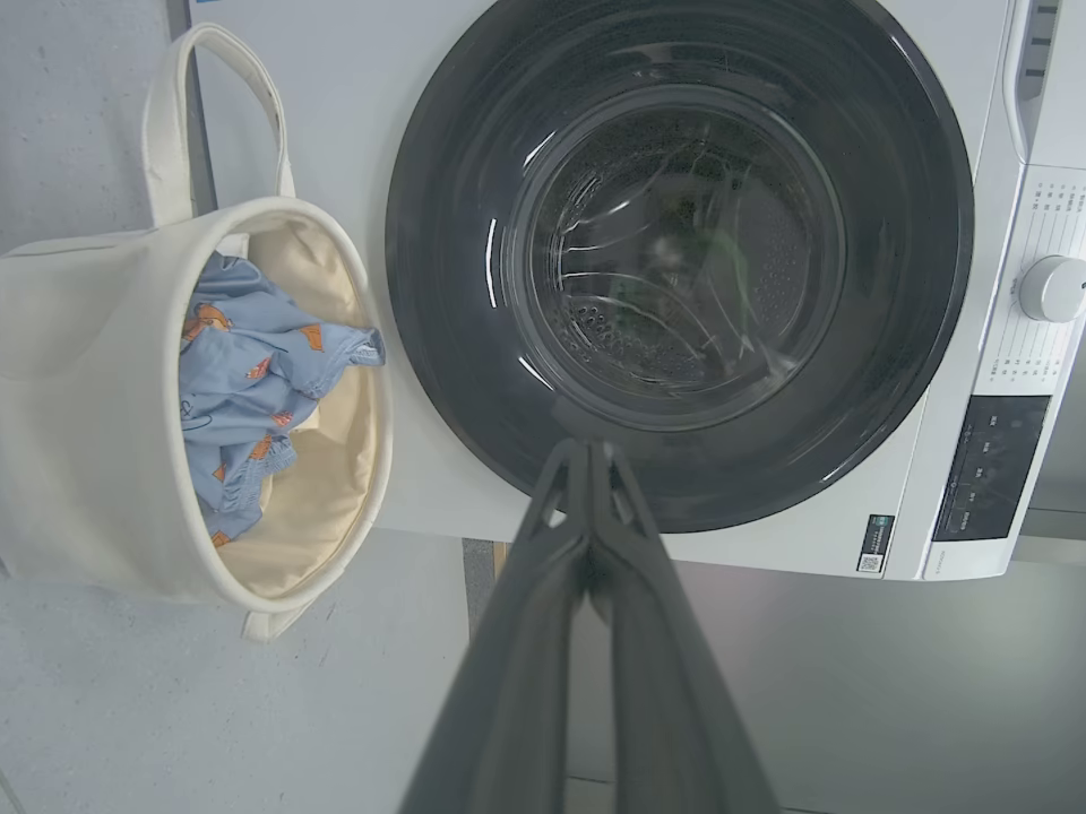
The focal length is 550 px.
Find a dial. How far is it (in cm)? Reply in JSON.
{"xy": [1056, 284], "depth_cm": 40.0}
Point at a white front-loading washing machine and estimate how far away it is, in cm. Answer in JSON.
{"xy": [724, 216], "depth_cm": 49.6}
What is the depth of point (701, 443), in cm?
52.0
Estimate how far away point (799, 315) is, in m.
0.494
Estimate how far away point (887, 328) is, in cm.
46.3
